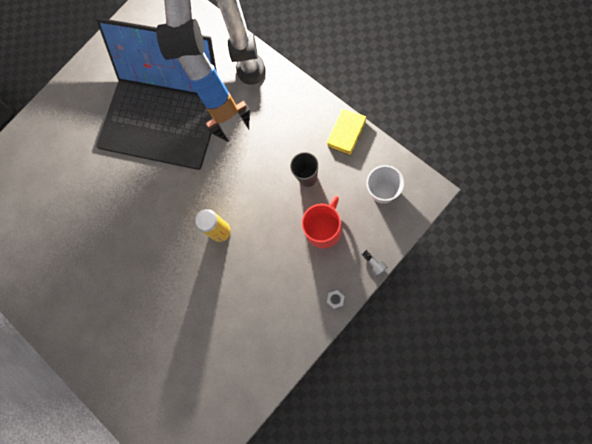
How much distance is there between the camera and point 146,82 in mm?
1343

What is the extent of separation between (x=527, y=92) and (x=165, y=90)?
4.403 feet

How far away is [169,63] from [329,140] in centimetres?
45.7

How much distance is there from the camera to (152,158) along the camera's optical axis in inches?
51.36

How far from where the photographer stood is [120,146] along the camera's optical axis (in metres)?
1.324

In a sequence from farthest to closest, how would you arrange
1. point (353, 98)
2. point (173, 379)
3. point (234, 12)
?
point (353, 98)
point (173, 379)
point (234, 12)

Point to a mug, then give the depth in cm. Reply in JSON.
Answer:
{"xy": [323, 224], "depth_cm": 122.1}

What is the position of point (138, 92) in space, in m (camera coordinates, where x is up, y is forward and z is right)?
(0.353, 1.352, -0.432)

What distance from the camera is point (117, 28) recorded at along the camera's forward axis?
1.223 m

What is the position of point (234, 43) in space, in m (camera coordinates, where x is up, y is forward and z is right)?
(0.427, 1.182, -0.146)

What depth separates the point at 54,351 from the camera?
123.6cm

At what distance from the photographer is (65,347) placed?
4.050 ft

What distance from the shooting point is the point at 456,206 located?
180.4 centimetres

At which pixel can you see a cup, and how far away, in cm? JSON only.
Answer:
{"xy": [305, 168], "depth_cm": 124.7}

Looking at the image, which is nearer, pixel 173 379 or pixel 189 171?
pixel 173 379

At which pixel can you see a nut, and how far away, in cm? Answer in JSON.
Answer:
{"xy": [331, 295], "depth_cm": 116.5}

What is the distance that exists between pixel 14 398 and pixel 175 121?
74.5 centimetres

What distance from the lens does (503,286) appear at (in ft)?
5.659

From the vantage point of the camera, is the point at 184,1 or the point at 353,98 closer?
the point at 184,1

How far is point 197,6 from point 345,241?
0.795m
